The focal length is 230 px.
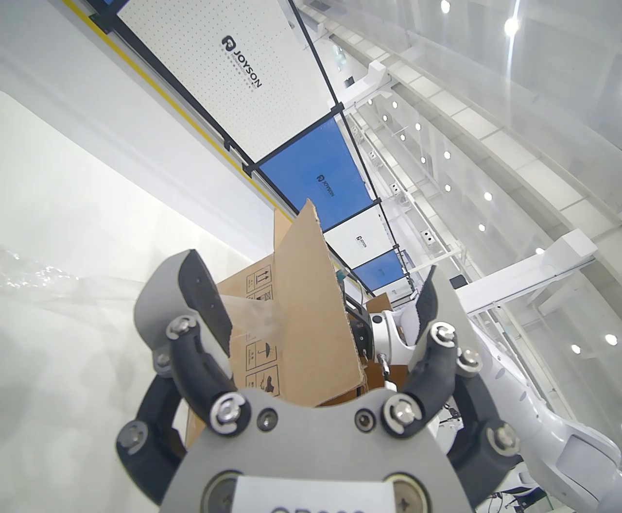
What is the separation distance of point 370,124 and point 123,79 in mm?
9369

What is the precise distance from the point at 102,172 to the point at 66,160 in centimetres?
4.6

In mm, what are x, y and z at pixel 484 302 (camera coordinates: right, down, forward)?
(4364, 1200, 5953)

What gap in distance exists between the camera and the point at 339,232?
11.516 ft

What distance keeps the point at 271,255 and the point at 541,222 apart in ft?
28.523

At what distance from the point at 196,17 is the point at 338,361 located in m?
2.298

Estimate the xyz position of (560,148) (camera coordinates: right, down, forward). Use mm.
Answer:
(6177, -2751, 5350)

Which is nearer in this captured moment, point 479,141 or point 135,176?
point 135,176

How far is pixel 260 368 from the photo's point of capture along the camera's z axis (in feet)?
0.915

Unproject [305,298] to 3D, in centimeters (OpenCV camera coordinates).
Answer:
(-1.3, 4.6, 25.8)

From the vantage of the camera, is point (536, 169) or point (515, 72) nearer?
point (515, 72)

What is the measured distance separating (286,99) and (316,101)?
270mm

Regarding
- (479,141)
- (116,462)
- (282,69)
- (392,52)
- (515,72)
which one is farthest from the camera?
(392,52)

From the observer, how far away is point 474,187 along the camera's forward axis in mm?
7424

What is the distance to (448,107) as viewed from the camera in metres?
7.259

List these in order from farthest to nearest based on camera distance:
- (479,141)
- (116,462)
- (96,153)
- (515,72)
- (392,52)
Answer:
(392,52) > (479,141) > (515,72) > (96,153) > (116,462)

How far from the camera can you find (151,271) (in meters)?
0.347

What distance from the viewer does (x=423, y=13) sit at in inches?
245.74

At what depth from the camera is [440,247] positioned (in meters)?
7.584

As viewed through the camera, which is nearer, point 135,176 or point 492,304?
point 135,176

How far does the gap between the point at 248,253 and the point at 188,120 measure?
1204 mm

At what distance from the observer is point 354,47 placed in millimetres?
8117

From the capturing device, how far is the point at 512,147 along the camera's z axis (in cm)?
634.8
